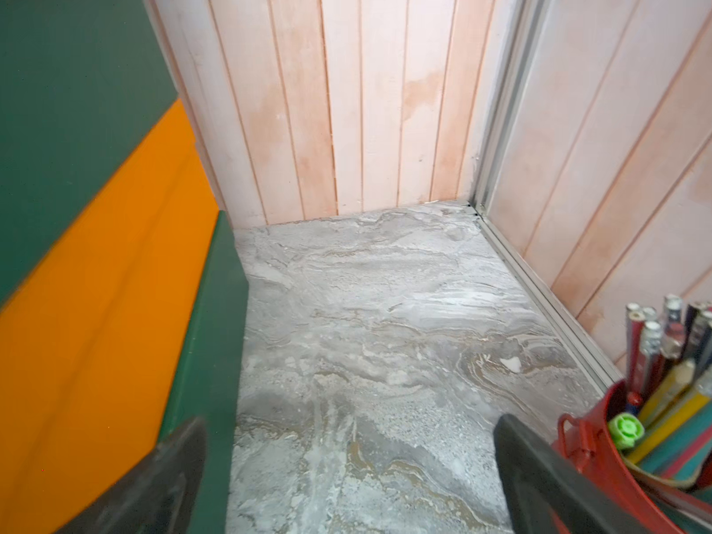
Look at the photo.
Prompt: If I drew a straight line from point (x=281, y=216) to point (x=427, y=116), how long would it be (cm)?
Response: approx. 30.7 cm

Prompt: Estimate how far point (x=122, y=199) lies from point (x=391, y=278) in the physical scene. Measure in cm.
Response: approx. 32.8 cm

Prompt: Quick one: depth of point (x=281, y=216) (cm)?
Response: approx. 57.0 cm

